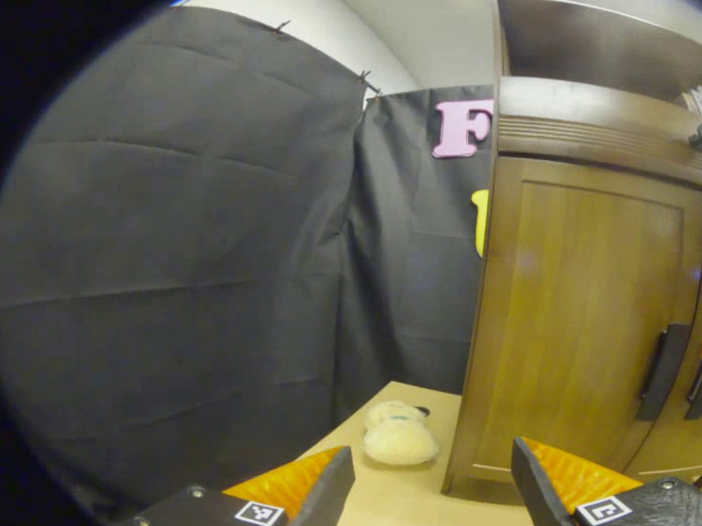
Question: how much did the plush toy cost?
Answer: can't tell from a photo

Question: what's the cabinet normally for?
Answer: storing things behind doors

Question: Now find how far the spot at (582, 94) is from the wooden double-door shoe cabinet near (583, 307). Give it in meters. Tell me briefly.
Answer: The distance is about 0.306 m.

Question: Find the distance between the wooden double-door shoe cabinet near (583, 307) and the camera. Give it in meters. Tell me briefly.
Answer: Maybe 0.246 m.

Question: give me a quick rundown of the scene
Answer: A cream plush toy sits on a light tan surface beside a brown wooden cabinet with dark handles. Dark fabric hangs behind it, with a pink letter F and part of a yellow shape on it. Two gripper fingers with orange pads show at the bottom.

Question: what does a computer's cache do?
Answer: It keeps frequently used data close at hand so it can be accessed faster.

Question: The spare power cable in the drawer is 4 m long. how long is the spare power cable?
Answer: The spare power cable is 4 m long.

